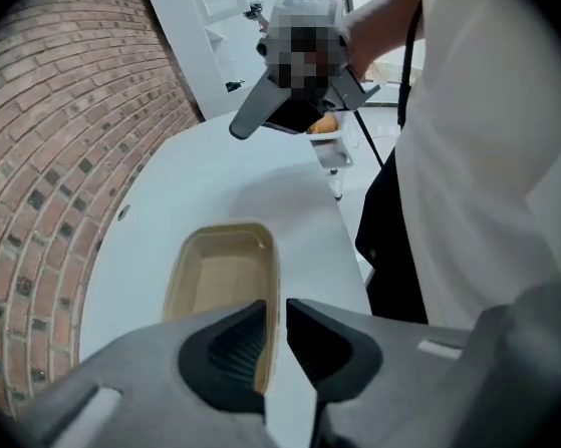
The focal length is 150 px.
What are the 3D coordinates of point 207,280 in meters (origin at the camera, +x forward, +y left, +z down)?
(0.170, 0.091, 0.070)

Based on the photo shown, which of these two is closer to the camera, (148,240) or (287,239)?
(287,239)

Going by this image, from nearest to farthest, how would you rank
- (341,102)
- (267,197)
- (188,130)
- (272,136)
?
(341,102), (267,197), (272,136), (188,130)

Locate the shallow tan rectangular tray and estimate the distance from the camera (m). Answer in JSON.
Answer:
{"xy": [222, 276], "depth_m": 0.172}

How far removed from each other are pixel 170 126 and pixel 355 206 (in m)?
1.29

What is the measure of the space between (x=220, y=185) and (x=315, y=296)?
0.25 meters

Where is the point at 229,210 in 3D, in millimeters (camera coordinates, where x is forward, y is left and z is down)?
(237, 83, -21)

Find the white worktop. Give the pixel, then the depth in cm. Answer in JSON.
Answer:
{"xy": [287, 189], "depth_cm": 24.0}

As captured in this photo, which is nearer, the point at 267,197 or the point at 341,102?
the point at 341,102

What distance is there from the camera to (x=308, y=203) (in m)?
0.22

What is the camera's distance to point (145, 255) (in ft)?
0.72

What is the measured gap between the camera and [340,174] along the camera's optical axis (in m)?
1.23

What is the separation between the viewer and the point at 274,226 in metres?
0.21

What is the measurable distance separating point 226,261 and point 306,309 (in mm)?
130

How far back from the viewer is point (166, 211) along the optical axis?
271 mm

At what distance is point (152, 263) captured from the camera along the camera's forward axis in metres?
0.21

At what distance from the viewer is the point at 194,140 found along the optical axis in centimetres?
45.6

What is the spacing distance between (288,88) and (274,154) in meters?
0.20

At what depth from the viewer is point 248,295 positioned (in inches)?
6.19
